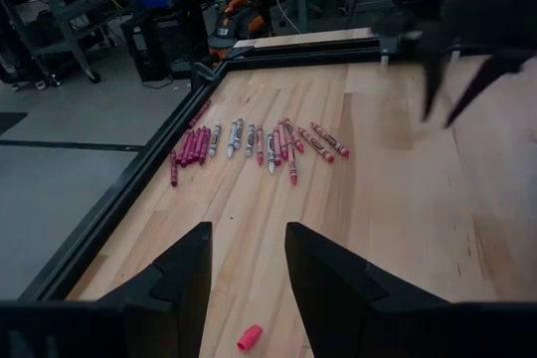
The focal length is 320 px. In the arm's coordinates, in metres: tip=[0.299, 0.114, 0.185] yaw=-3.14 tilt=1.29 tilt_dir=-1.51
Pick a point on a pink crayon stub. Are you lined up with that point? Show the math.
Pink crayon stub: at (247, 342)
Where the gripper would land if lowered straight down: below the picture
Offset right in the picture ≈ -0.032 m
Offset up in the picture ≈ 0.056 m
Picture right, in the arm's axes = (cos(yaw), sin(yaw)) = (cos(-3.14), sin(-3.14)) = (-1.000, -0.002)
Picture up, in the arm's axes = (-sin(yaw), cos(yaw)) = (0.002, -1.000)
Move = offset right × picture right + offset up × picture up = -0.032 × (-1.000, -0.002) + 0.056 × (0.002, -1.000) = (0.032, -0.056) m
Goal = tip + move = (0.299, 0.114) + (0.032, -0.056) = (0.331, 0.058) m
Length of the move = √(0.032² + (-0.056)²) = 0.064 m
Lined up (within 0.02 m)? 0.064 ≥ 0.02, so no
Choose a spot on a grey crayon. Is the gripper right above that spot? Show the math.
Grey crayon: at (251, 127)
Where the gripper would land if lowered straight down: below the picture
Offset right in the picture ≈ -0.004 m
Offset up in the picture ≈ 0.382 m
Picture right, in the arm's axes = (cos(yaw), sin(yaw)) = (cos(-3.14), sin(-3.14)) = (-1.000, -0.002)
Picture up, in the arm's axes = (-sin(yaw), cos(yaw)) = (0.002, -1.000)
Move = offset right × picture right + offset up × picture up = -0.004 × (-1.000, -0.002) + 0.382 × (0.002, -1.000) = (0.005, -0.382) m
Goal = tip + move = (0.299, 0.114) + (0.005, -0.382) = (0.304, -0.268) m
Length of the move = √(0.005² + (-0.382)²) = 0.382 m
Lined up (within 0.02 m)? 0.382 ≥ 0.02, so no
